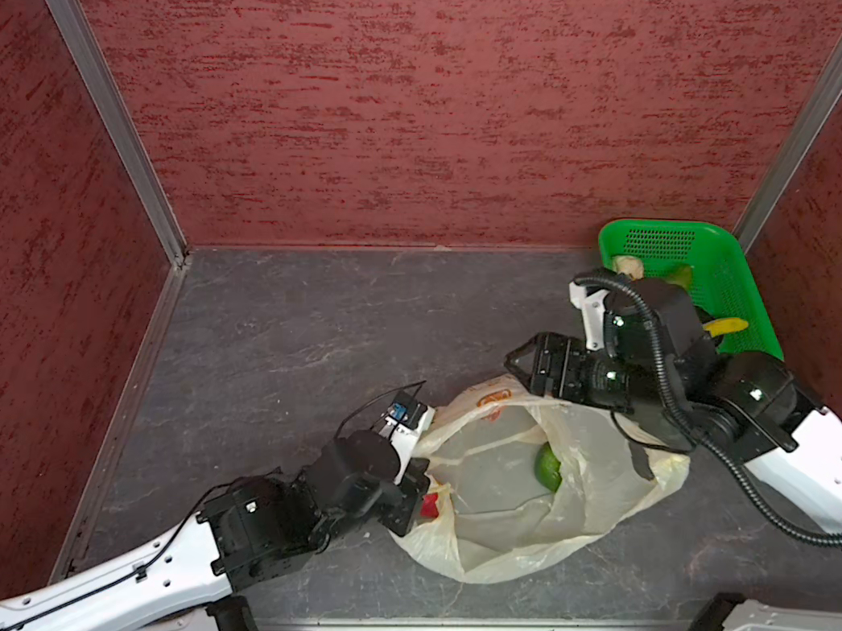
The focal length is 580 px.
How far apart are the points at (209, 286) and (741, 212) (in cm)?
110.2
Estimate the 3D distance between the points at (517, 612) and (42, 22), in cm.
107.8
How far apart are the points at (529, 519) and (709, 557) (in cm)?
26.9
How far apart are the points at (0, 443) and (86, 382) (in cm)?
20.6
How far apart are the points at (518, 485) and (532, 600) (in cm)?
16.2
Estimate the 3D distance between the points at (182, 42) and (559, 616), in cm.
102.7
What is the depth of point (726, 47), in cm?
93.3
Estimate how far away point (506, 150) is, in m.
1.08
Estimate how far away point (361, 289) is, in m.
1.18
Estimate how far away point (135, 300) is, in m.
1.11
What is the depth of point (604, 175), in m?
1.12
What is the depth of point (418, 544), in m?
0.66
